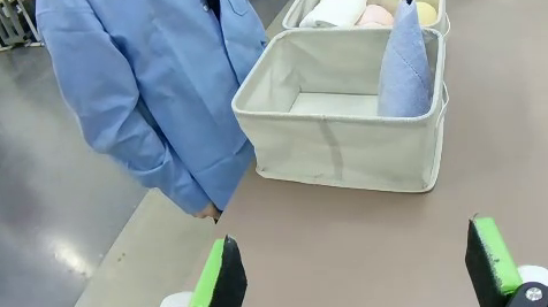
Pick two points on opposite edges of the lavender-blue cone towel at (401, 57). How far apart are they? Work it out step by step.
Actual span ≈ 6.4 cm
Endpoints: (383, 57), (427, 57)
Span in the image = 427 - 383 = 44 px
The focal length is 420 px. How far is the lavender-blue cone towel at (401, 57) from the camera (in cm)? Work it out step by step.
Distance = focal length * actual span / span in the image = 420 * 6.4 / 44 = 61.1 cm
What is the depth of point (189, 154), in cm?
64.8
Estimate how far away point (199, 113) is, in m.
0.62
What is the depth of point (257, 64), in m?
0.65
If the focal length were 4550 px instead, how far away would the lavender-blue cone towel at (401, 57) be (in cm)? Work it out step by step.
Distance = focal length * actual span / span in the image = 4550 * 6.4 / 44 = 661.8 cm
